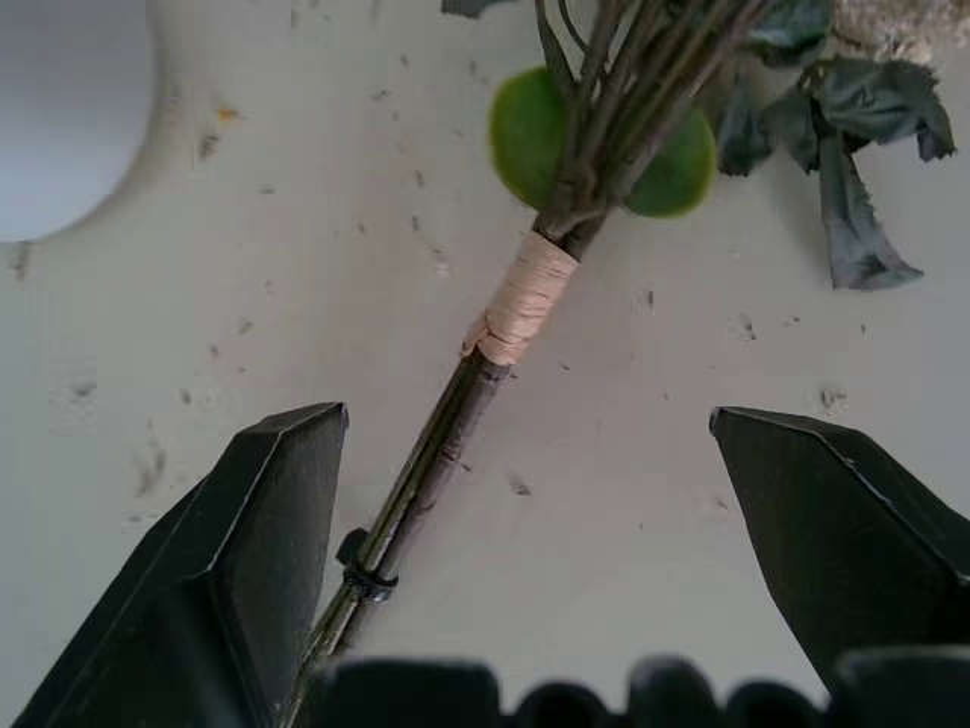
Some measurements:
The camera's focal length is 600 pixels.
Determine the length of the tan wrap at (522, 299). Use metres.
0.029 m
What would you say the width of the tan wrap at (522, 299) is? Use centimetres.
1.3 cm
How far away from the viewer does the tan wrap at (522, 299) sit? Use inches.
5.2 in
